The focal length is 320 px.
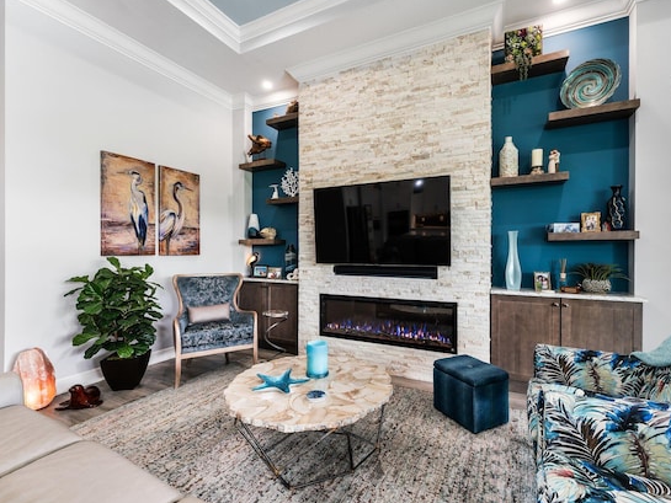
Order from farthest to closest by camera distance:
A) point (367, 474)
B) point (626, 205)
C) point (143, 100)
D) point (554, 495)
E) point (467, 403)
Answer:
point (143, 100)
point (626, 205)
point (467, 403)
point (367, 474)
point (554, 495)

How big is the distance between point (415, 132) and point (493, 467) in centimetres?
286

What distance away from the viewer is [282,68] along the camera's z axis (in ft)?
12.9

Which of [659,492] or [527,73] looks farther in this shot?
[527,73]

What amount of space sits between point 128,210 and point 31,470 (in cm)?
287

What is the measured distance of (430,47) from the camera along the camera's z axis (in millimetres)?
3172

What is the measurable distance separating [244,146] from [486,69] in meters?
3.24

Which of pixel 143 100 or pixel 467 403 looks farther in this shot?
pixel 143 100

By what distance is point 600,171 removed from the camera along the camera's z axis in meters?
2.81

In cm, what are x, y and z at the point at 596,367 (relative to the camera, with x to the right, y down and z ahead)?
(139, 62, 165)

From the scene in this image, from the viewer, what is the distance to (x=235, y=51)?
3631 mm

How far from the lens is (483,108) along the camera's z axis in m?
2.96

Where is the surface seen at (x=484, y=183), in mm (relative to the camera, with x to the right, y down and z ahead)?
(1405, -636, 2957)

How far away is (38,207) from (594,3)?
17.0 ft

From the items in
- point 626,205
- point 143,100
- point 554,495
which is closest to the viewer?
point 554,495

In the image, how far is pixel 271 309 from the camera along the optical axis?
4152mm

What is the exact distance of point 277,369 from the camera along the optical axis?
7.29ft

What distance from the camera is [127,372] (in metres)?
3.00

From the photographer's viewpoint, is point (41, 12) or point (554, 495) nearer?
point (554, 495)

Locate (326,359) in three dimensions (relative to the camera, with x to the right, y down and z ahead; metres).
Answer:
(-0.05, 0.70, 2.11)

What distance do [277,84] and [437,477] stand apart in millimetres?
4486

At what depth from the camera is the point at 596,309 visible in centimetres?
250

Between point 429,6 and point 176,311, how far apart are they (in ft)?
13.8
